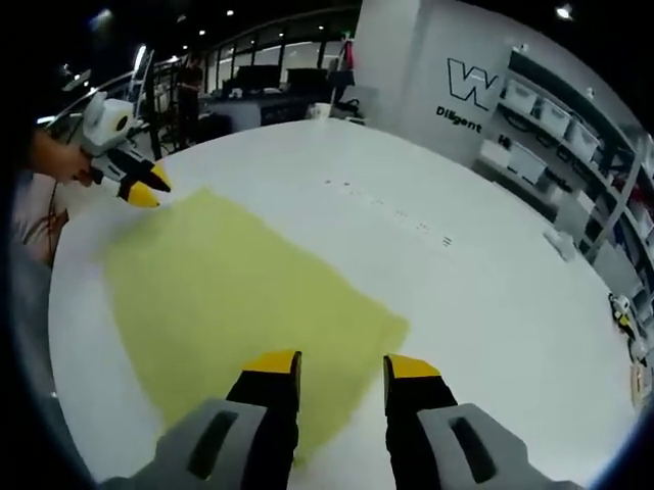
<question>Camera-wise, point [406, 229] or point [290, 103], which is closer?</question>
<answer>point [406, 229]</answer>
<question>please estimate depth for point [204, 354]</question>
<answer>approx. 0.141 m</answer>
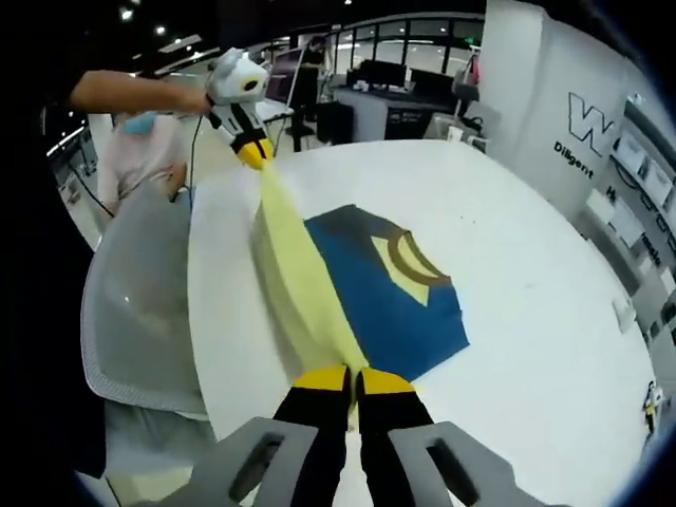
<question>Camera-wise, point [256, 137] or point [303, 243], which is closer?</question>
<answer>point [303, 243]</answer>
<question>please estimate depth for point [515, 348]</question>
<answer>approx. 0.274 m</answer>
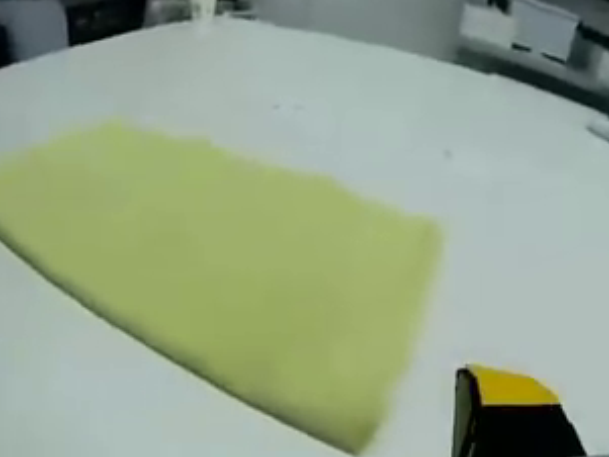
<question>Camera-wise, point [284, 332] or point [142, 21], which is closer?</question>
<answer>point [284, 332]</answer>
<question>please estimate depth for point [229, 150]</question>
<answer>approx. 0.413 m</answer>
